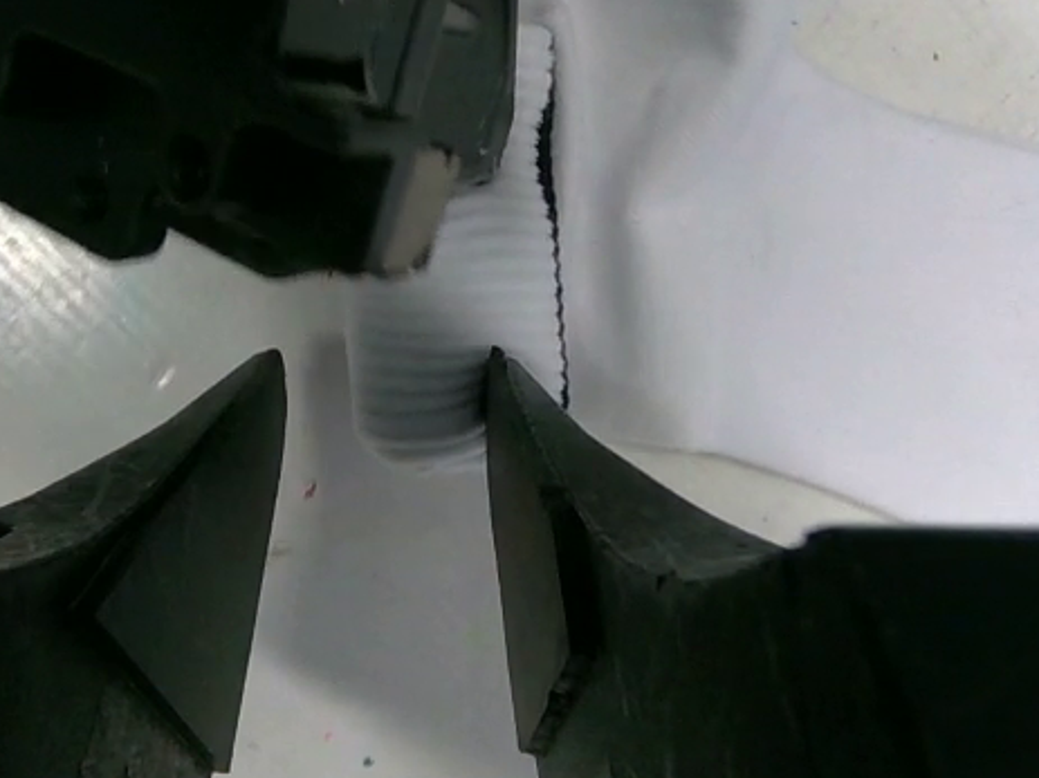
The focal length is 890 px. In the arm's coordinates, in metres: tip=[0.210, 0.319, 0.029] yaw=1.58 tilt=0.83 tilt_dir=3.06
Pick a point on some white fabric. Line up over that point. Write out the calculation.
White fabric: pixel (847, 294)
Going straight down, the gripper lands at: (381, 376)
Gap right in the picture ~ 0.097 m
Gap up in the picture ~ 0.011 m
Picture right, in the arm's axes = (cos(yaw), sin(yaw)) = (cos(1.58), sin(1.58)) = (-0.009, 1.000)
Picture up, in the arm's axes = (-sin(yaw), cos(yaw)) = (-1.000, -0.009)
Move = gap right * picture right + gap up * picture up = 0.097 * (-0.009, 1.000) + 0.011 * (-1.000, -0.009) = (-0.012, 0.097) m
Target = tip + move = (0.210, 0.319) + (-0.012, 0.097) = (0.198, 0.416) m
Distance to move = sqrt((-0.012)**2 + 0.097**2) = 0.098 m
Lined up before the move (within 0.02 m)? 0.098 >= 0.02, so no
